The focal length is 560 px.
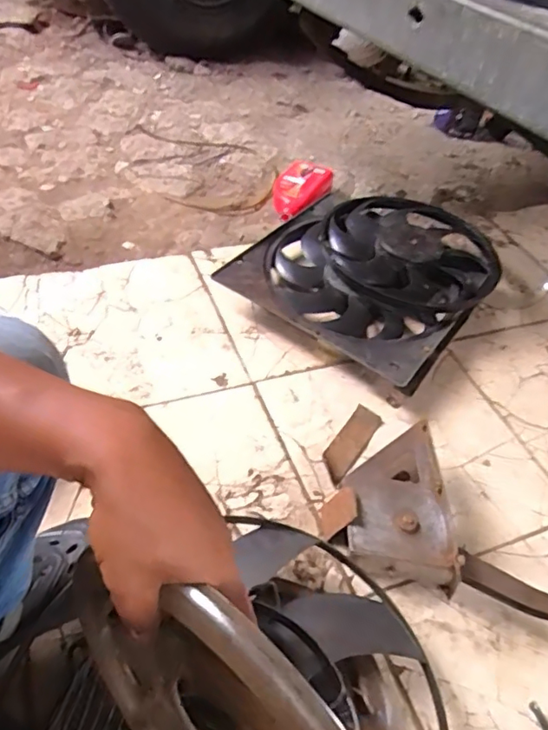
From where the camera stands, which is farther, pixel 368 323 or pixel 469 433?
pixel 368 323

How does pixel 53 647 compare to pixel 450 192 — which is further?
pixel 450 192

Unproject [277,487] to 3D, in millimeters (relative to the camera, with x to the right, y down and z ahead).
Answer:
(5, 185, 847)

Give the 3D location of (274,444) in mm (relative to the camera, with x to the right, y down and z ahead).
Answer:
(1, 127, 898)

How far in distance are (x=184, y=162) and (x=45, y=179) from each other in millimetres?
332

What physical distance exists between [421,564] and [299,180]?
910 mm

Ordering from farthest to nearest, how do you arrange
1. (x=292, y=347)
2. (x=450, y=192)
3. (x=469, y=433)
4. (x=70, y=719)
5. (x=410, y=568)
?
(x=450, y=192) > (x=292, y=347) > (x=469, y=433) > (x=410, y=568) > (x=70, y=719)

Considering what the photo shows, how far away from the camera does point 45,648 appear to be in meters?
0.655

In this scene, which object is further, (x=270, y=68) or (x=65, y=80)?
(x=270, y=68)

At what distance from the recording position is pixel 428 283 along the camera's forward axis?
1.119 metres

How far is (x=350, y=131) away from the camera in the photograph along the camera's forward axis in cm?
169.7

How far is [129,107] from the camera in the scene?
1550 mm

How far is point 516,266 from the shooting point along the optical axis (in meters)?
1.296

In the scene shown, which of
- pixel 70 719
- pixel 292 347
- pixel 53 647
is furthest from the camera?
pixel 292 347

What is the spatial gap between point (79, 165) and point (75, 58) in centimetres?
64.4

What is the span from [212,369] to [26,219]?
50.5cm

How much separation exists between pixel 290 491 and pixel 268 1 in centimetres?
146.4

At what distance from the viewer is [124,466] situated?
29.0 centimetres

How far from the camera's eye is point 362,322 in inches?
43.25

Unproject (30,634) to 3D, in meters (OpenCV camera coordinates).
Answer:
(-0.283, 0.313, 0.653)

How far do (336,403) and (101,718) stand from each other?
0.578m

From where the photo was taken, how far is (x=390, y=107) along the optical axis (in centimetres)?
188.4

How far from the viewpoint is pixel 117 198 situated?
49.39 inches
